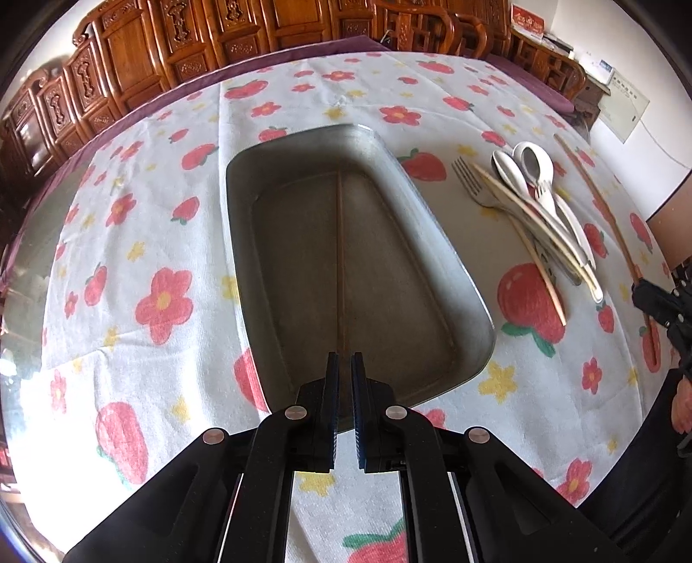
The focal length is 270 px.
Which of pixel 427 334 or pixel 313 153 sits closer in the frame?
pixel 427 334

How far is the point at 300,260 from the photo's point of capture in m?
0.202

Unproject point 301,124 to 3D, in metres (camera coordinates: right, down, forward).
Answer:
(-0.055, -0.210, 0.277)

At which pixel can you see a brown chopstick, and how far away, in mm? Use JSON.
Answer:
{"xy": [338, 242], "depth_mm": 207}

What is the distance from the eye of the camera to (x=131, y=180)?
26.2 cm

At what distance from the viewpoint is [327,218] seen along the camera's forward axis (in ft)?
0.709

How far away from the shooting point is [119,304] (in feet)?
0.627

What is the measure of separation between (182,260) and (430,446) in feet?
0.767

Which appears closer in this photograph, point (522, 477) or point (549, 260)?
point (522, 477)

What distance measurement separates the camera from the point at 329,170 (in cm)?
22.8

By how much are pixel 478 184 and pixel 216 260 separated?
0.866ft

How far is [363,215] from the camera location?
21.7cm

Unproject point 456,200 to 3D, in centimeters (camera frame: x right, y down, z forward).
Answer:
(10.6, -8.9, 22.6)

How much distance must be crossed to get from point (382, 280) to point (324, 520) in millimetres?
179

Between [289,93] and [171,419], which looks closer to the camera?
[171,419]

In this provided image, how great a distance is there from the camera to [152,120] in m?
0.335

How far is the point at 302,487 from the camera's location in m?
0.141

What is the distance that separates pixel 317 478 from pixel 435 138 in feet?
1.154

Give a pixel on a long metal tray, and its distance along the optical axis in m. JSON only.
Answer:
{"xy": [389, 269], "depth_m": 0.198}
